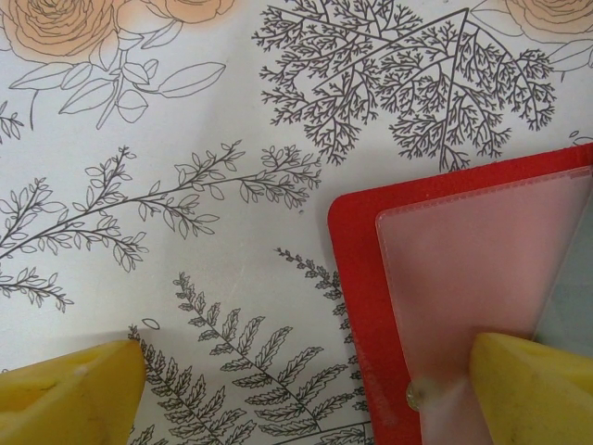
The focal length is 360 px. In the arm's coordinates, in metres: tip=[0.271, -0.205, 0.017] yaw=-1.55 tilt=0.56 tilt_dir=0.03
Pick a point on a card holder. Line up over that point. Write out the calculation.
Card holder: at (356, 306)
Spot straight below the gripper: (306, 351)
Offset right in the picture ≈ 0.013 m
Offset up in the picture ≈ 0.013 m
Picture right, in the arm's axes = (cos(yaw), sin(yaw)) = (cos(-1.55), sin(-1.55)) = (0.021, -1.000)
Picture up, in the arm's axes = (-sin(yaw), cos(yaw)) = (1.000, 0.021)
Move = offset right · picture right + offset up · picture up = 0.013 · (0.021, -1.000) + 0.013 · (1.000, 0.021) = (0.013, -0.013) m
Goal = tip + move = (0.271, -0.205) + (0.013, -0.013) = (0.284, -0.218) m
Length of the move = √(0.013² + (-0.013)²) = 0.018 m
Already lined up (within 0.02 m)? 0.018 < 0.02, so yes
